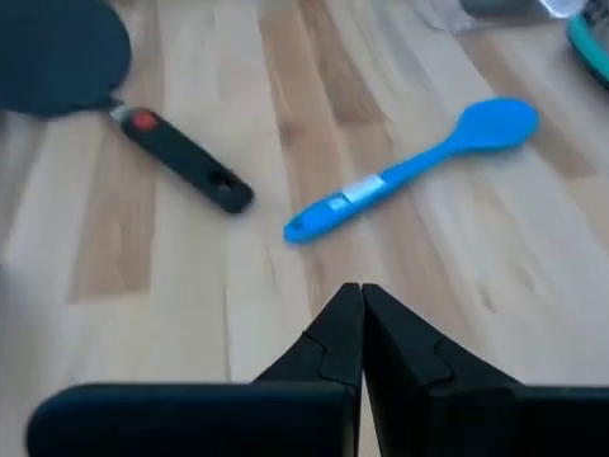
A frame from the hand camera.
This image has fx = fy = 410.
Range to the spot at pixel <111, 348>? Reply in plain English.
That's 8.4 inches.
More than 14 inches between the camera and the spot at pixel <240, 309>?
no
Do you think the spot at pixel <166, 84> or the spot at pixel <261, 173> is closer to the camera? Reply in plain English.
The closer one is the spot at pixel <261, 173>.
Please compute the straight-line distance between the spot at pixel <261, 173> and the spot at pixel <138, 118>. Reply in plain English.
That's roughly 3.7 inches.
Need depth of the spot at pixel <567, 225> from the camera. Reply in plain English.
The depth is 9.5 inches.
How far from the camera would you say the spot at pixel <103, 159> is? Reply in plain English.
11.9 inches from the camera.
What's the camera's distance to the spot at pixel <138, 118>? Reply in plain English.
11.5 inches, roughly.
